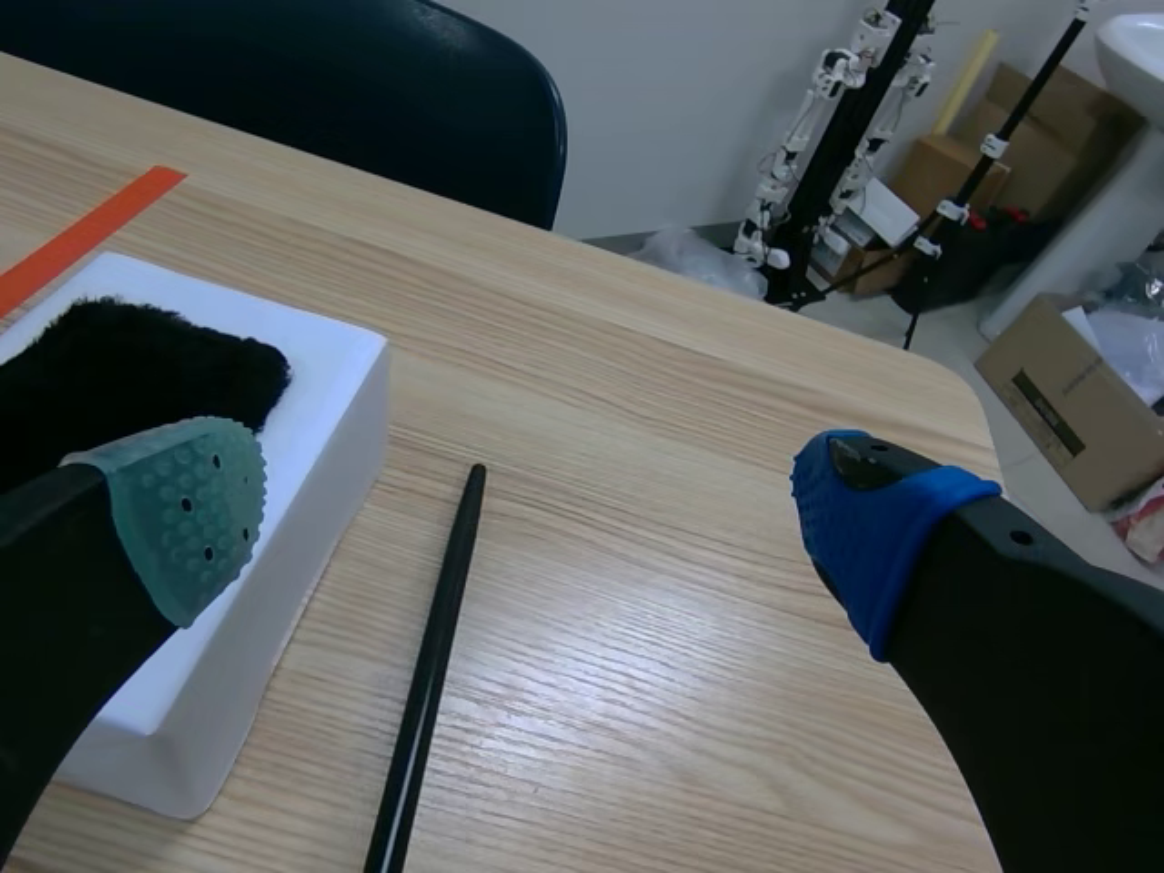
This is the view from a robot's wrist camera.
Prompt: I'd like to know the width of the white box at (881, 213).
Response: Approximately 5.6 in

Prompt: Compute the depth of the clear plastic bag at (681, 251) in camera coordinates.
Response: Approximately 67.8 in

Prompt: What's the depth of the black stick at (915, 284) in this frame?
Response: Approximately 74.7 in

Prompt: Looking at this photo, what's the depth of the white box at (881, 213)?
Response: Approximately 70.2 in

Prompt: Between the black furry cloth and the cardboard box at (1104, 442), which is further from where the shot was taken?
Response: The cardboard box

